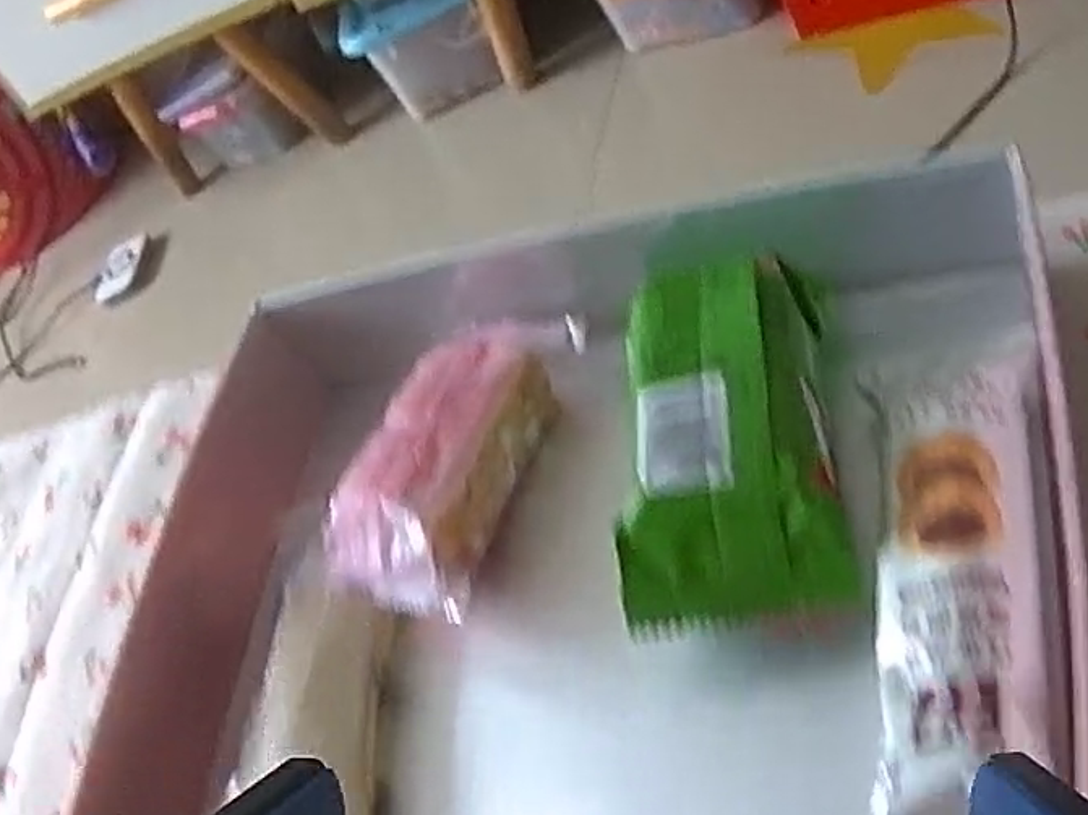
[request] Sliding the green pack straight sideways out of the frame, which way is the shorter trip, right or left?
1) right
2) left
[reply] 1) right
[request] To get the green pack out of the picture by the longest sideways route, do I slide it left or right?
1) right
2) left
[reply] 2) left
